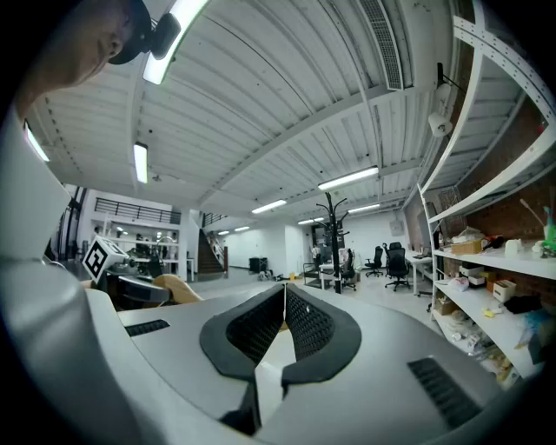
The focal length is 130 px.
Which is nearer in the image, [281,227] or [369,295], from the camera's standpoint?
[369,295]

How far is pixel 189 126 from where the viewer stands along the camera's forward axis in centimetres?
140.0

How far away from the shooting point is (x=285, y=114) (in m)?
1.429

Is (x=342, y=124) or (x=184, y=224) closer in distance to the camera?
(x=342, y=124)

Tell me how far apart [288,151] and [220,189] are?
1810 millimetres

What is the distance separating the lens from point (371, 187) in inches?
136.16

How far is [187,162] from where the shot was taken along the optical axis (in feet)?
6.951

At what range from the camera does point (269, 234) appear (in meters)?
5.651

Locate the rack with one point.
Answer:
(332,229)

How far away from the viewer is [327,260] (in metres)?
3.800

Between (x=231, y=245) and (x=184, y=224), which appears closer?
(x=184, y=224)

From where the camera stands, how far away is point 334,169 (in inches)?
105.44

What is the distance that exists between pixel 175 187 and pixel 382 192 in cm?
640.8

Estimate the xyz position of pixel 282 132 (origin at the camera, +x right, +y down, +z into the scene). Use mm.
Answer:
(17, -1298, 1708)

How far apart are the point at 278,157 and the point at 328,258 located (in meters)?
3.165

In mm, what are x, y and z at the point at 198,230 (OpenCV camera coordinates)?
(-3882, 462, 5504)

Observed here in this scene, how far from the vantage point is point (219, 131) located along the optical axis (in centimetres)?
160.6

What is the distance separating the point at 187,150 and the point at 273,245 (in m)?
4.530
